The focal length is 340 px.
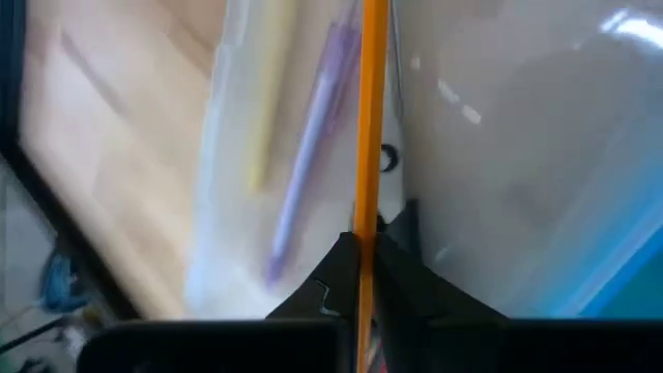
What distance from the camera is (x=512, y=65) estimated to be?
0.350 feet

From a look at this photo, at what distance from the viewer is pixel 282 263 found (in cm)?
18.3

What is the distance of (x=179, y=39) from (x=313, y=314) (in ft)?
0.582

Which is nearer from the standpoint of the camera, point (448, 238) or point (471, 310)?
point (471, 310)

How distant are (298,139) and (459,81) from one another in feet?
0.242

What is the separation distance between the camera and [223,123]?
0.179 meters

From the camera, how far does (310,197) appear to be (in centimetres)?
16.1

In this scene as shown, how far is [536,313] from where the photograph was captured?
4.77 inches

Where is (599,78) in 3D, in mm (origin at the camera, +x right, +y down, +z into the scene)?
(77, -33, 97)

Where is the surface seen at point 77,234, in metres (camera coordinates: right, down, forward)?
(-0.229, 0.040, 0.296)

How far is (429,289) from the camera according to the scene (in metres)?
0.069

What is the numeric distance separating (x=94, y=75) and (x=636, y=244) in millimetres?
304

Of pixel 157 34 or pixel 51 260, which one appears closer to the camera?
pixel 157 34

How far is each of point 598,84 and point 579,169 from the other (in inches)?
1.00

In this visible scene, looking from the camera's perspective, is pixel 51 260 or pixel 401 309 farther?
pixel 51 260

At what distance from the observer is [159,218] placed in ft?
0.765

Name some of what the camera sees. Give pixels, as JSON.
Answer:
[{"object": "orange pencil", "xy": [370, 104]}]

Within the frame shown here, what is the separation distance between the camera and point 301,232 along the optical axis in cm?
17.0
